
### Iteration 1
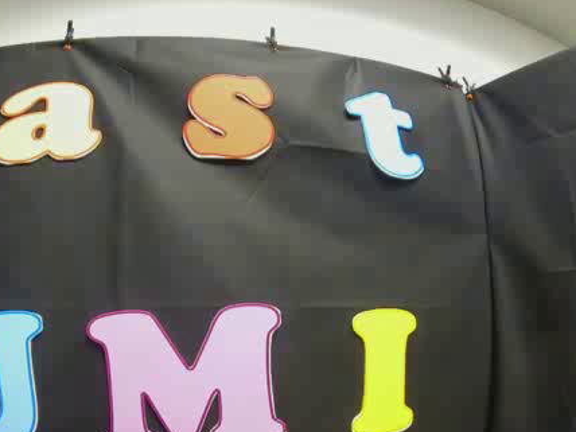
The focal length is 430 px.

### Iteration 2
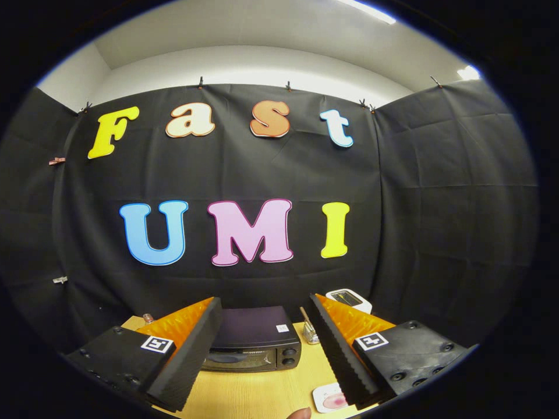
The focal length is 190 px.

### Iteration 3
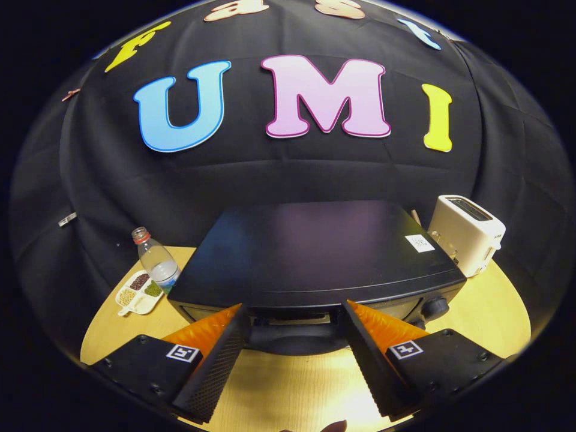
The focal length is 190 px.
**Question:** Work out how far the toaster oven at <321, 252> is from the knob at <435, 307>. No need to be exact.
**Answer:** 15 cm

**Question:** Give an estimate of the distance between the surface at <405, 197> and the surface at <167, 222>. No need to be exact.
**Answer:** 85 cm

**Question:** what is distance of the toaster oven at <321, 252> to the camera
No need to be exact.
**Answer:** 21 cm

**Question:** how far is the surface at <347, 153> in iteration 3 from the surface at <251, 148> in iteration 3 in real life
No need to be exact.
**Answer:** 27 cm

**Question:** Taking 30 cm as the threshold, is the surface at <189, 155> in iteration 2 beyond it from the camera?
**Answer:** yes

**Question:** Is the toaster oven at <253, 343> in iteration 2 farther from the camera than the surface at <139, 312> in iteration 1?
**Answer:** no

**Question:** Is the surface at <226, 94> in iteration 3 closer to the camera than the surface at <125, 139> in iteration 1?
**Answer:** yes

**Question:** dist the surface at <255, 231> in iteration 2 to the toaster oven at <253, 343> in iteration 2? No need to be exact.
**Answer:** 49 cm

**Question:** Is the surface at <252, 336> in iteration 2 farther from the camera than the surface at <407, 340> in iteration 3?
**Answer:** yes

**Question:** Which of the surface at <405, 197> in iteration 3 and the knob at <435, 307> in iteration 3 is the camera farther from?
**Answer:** the surface at <405, 197> in iteration 3

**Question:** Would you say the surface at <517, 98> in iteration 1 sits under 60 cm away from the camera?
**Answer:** no

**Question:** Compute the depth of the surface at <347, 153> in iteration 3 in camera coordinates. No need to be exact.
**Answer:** 51 cm

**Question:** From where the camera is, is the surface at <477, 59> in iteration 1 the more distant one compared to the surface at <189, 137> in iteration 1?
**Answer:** yes

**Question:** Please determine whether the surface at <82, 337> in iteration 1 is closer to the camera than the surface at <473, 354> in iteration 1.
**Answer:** yes

